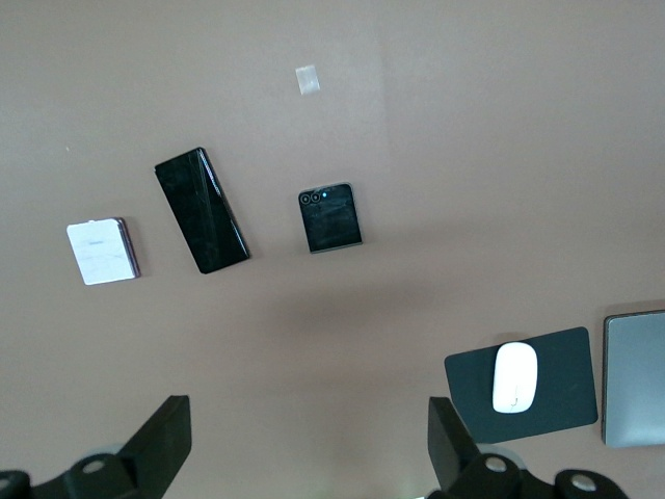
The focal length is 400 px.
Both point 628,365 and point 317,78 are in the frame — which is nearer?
point 317,78

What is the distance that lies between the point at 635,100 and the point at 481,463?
0.558 metres

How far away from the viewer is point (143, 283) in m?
0.568

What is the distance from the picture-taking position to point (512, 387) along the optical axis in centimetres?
56.5

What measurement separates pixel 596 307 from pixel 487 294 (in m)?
0.154

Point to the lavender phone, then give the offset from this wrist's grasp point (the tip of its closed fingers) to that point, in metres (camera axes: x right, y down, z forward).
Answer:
[104,252], offset (-0.305, -0.065, 0.380)

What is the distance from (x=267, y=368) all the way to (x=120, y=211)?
302 millimetres

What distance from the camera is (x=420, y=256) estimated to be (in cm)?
54.5

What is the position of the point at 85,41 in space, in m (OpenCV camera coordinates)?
(-0.306, -0.261, 0.489)

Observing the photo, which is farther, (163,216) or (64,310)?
(64,310)

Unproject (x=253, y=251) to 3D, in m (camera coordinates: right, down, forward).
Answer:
(-0.113, -0.004, 0.551)

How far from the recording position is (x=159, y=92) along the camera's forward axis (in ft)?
1.645

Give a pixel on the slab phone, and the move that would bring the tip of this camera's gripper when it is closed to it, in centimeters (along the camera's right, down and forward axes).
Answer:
(203, 210), offset (-16.6, -12.0, 37.1)

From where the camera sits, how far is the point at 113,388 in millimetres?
612

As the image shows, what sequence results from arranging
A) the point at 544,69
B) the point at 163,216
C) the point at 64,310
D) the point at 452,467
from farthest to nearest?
the point at 64,310
the point at 163,216
the point at 544,69
the point at 452,467

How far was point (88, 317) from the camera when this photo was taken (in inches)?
23.00

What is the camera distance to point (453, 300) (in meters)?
0.559

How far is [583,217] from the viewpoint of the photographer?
524 mm

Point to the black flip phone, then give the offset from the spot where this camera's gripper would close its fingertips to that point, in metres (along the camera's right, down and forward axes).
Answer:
(331, 218), offset (0.005, -0.109, 0.369)

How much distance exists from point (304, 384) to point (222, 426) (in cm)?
15.1
